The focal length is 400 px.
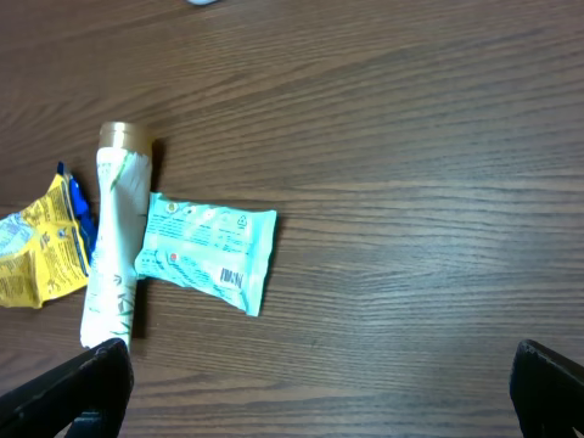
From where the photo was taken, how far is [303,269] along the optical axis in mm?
330

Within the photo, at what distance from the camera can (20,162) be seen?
49.1 centimetres

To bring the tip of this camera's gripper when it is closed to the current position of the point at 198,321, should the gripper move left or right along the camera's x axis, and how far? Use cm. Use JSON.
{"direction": "left", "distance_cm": 8.8}

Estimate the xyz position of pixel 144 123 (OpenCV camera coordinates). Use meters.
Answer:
(-0.157, -0.102, 0.430)

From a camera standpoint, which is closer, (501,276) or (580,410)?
(580,410)

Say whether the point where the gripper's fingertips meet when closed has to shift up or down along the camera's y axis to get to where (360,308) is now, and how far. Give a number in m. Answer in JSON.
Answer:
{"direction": "down", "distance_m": 0.035}

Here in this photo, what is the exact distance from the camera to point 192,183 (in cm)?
39.0

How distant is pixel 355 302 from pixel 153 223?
18.7 cm

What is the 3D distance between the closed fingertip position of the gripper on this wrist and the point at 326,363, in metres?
0.23

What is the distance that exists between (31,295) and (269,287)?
260 mm

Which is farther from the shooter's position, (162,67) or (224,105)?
(162,67)

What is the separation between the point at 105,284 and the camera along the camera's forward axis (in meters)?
0.36

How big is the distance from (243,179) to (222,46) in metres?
0.15

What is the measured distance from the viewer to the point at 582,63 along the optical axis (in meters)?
0.28

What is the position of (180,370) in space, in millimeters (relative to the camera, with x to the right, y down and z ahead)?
(-97, 133, 354)

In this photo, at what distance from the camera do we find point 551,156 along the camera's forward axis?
275mm

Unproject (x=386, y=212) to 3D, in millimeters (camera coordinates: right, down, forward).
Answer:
(76, -5, 314)

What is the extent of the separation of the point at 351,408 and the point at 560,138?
9.99 inches

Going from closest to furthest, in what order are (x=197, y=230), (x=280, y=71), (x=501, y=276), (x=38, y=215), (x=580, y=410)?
(x=580, y=410) < (x=501, y=276) < (x=197, y=230) < (x=280, y=71) < (x=38, y=215)

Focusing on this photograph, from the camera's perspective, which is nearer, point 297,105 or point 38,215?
point 297,105

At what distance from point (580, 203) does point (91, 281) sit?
398 millimetres

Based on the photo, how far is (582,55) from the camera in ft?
0.92

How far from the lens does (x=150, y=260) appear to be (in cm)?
35.0

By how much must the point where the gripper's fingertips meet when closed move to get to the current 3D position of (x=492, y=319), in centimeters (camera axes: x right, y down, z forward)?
(13.5, 3.7, 17.5)

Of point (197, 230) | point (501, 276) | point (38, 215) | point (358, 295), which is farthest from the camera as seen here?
point (38, 215)

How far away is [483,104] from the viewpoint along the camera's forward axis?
0.30 m

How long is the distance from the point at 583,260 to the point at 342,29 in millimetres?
277
